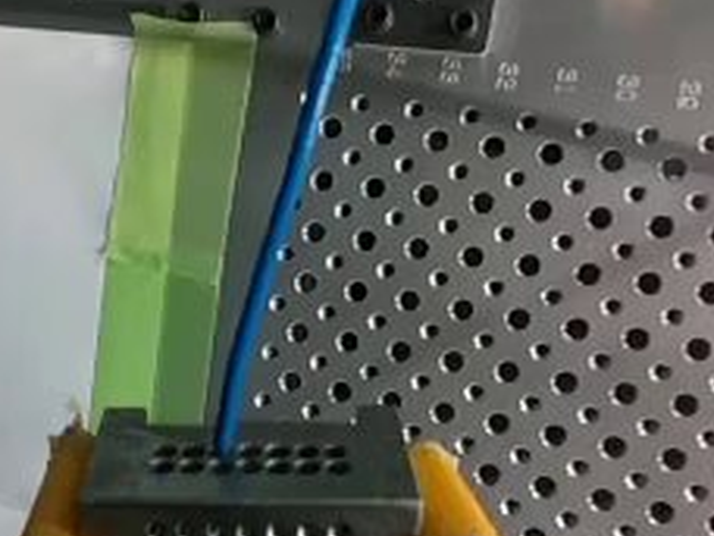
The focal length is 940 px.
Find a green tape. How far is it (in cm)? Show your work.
Pixel: (192, 67)
Edge pixels: (114, 218), (226, 230)
Span in pixels = √((226 - 114)² + (230 - 218)²) = 113 px
Actual span ≈ 4.8 cm
Distance from the camera = focal length · actual span / span in pixels = 940 · 4.8 / 113 = 39.9 cm
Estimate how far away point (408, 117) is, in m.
0.349
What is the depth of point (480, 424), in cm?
35.4
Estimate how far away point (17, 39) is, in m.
0.392
